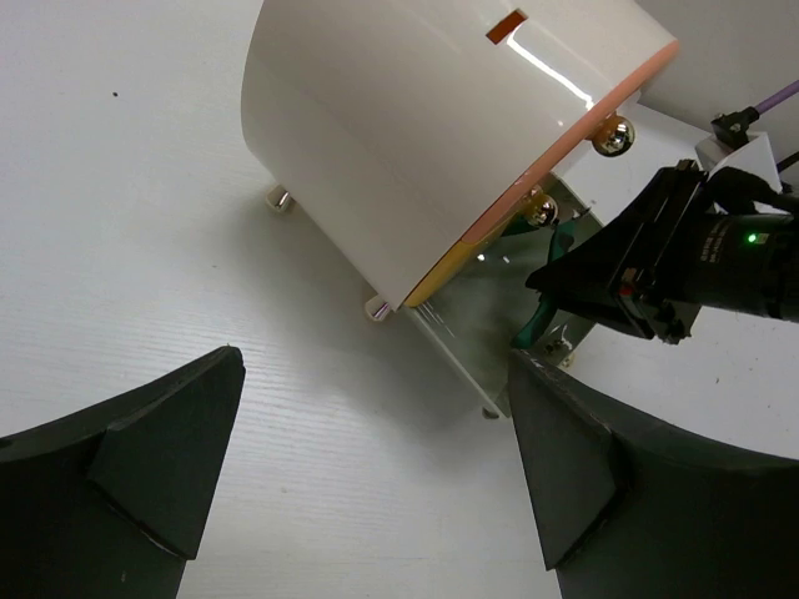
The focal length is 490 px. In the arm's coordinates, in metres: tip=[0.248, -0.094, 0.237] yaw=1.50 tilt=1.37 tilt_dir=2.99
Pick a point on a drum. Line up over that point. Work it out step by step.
Drum: pixel (400, 136)
Where the gripper would land: (256, 465)
Error right in the image ≈ 0.021 m
Error up in the image ≈ 0.128 m
Image right, in the arm's axes = (cos(yaw), sin(yaw)) = (cos(1.50), sin(1.50)) = (0.071, 0.997)
Image up, in the arm's axes = (-sin(yaw), cos(yaw)) = (-0.997, 0.071)
Move = error right × image right + error up × image up = 0.021 × (0.071, 0.997) + 0.128 × (-0.997, 0.071) = (-0.126, 0.030) m
Goal = tip + move = (0.248, -0.094) + (-0.126, 0.030) = (0.122, -0.064) m
Length of the move = √((-0.126)² + 0.030²) = 0.130 m
Lined up to begin with (within 0.02 m)? 0.130 ≥ 0.02, so no
